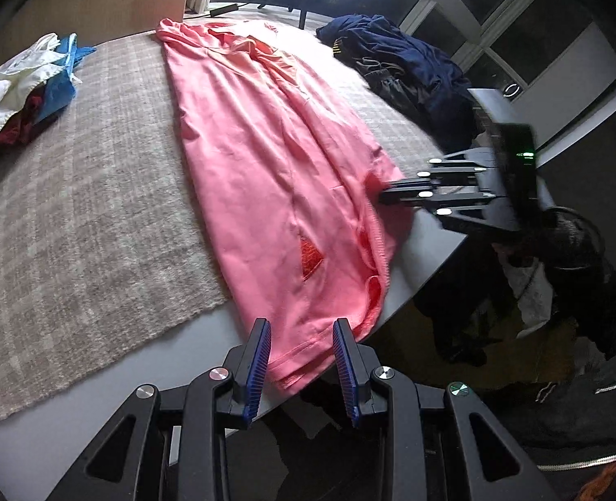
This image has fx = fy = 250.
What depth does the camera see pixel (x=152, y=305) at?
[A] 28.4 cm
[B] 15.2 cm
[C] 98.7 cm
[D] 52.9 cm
B
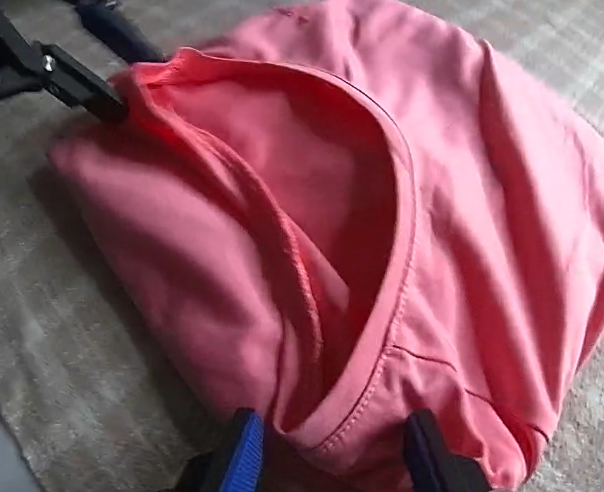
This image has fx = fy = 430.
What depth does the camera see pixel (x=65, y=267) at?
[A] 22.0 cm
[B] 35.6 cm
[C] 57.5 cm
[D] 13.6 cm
A
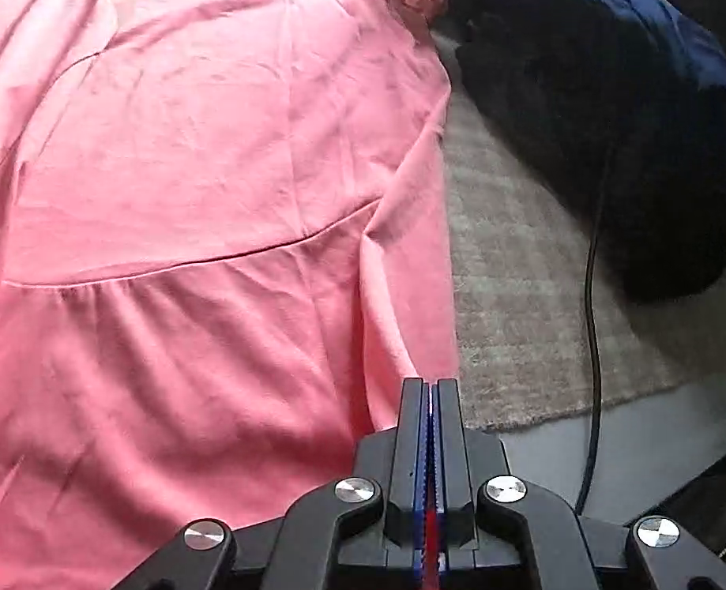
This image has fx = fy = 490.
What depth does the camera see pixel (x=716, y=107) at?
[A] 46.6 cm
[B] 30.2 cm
B
